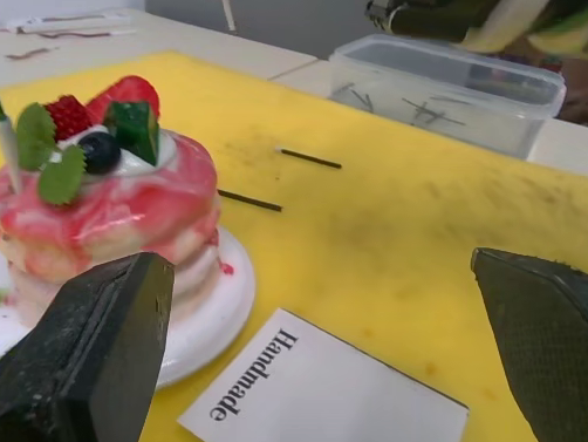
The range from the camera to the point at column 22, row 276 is 16.5 centimeters.
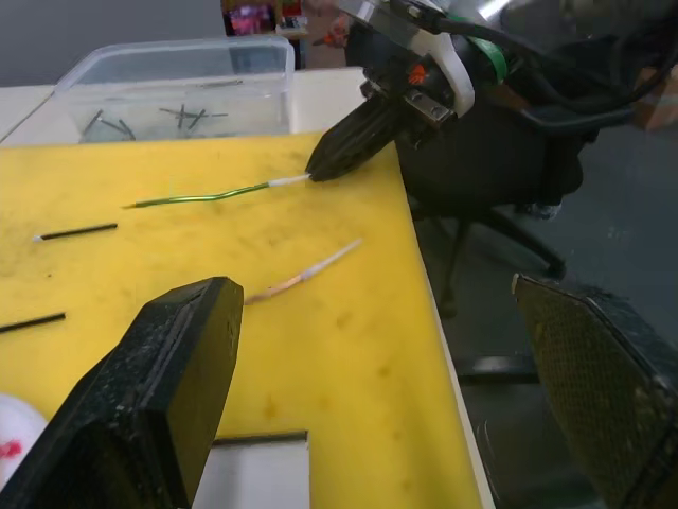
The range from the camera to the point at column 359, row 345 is 21.4 centimeters.
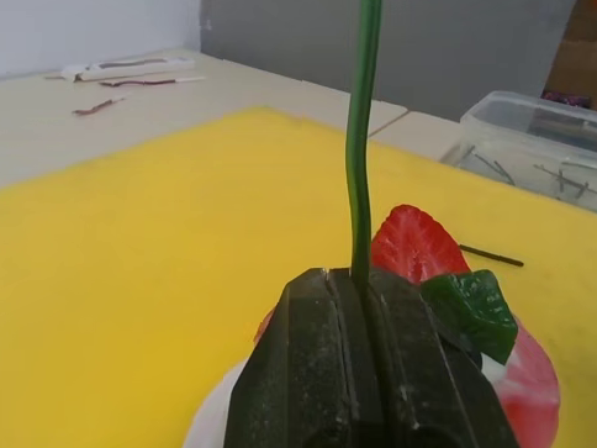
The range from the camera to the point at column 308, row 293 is 7.4 centimeters.
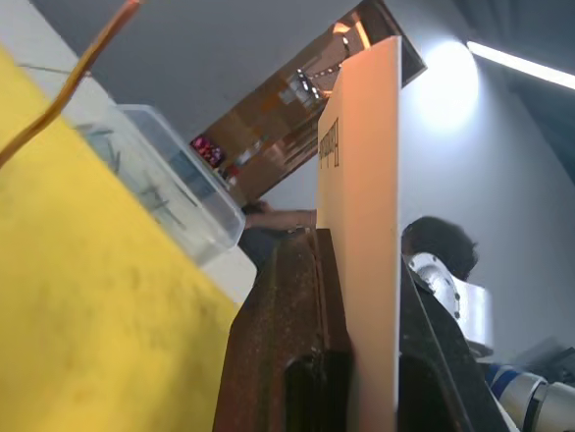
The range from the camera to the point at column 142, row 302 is 31.1 centimeters.
